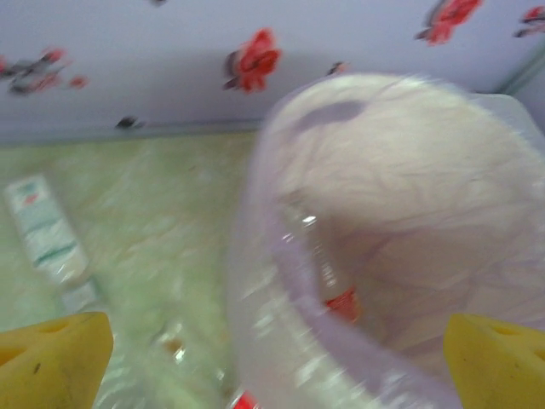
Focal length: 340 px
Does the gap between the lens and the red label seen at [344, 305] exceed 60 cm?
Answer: No
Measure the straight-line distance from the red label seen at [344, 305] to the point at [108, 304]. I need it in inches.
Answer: approx 11.4 in
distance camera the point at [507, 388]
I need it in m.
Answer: About 0.070 m from the camera.
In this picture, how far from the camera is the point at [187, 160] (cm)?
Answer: 54.1 cm from the camera.
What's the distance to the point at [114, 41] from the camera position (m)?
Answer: About 0.430 m.
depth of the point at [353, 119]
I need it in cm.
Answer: It's about 31.6 cm away.
